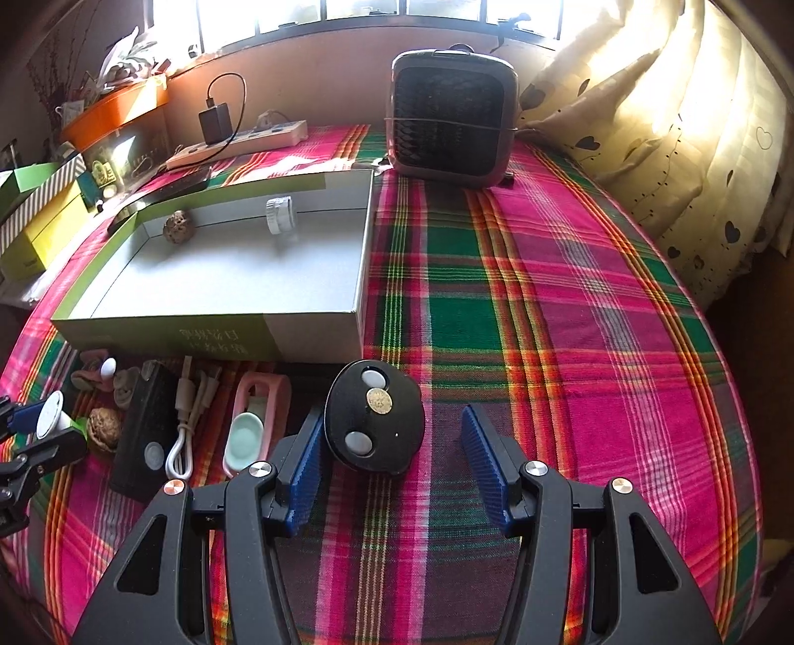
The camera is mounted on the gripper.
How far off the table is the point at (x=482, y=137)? 2.2 inches
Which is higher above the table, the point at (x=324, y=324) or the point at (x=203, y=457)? the point at (x=324, y=324)
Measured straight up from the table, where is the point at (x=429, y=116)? 2.7 inches
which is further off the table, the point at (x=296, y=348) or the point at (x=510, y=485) the point at (x=510, y=485)
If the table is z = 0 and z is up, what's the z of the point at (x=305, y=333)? 1.0 inches
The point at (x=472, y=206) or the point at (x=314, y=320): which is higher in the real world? the point at (x=314, y=320)
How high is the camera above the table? 4.8 inches
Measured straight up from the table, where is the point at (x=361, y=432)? 0.8 inches
